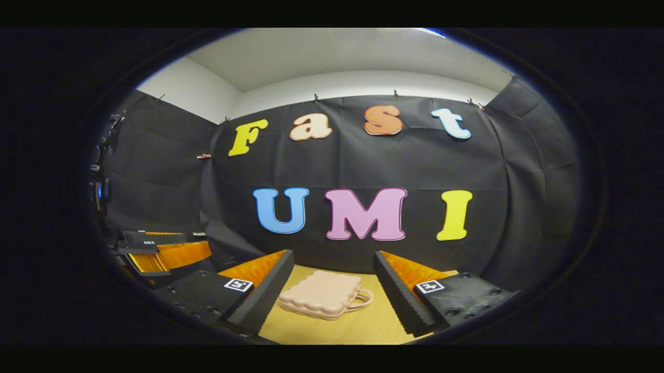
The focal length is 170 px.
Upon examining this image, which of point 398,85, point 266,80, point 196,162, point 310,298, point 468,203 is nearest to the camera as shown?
point 310,298

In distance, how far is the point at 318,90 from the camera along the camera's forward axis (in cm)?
152.1

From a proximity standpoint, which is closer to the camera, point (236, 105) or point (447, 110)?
point (447, 110)

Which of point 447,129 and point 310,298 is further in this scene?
point 447,129

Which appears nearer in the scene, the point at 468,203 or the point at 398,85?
the point at 468,203

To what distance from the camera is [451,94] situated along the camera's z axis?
45.27 inches

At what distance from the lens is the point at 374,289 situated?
659 mm

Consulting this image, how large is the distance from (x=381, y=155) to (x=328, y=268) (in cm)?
73.4

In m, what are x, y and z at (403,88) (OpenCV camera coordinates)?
(0.736, -1.206, 1.295)

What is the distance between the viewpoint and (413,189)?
0.704m

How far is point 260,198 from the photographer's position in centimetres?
88.2

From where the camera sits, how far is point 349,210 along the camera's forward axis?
77.4cm

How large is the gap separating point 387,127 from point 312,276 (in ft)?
3.052

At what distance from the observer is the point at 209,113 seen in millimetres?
1441

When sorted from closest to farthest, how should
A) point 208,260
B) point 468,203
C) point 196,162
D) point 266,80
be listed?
point 468,203
point 208,260
point 196,162
point 266,80

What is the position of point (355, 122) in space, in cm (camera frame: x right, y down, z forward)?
(12.8, -44.3, 86.5)

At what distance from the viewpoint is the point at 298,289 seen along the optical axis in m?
0.507

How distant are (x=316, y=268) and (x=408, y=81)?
2.133 m

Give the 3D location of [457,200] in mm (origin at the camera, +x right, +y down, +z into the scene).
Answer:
(597, 53, 631)

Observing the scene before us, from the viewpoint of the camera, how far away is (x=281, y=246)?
0.851m

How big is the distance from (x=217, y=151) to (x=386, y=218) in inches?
53.14

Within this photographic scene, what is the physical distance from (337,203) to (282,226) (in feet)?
1.107

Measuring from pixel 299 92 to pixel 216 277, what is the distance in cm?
206.5
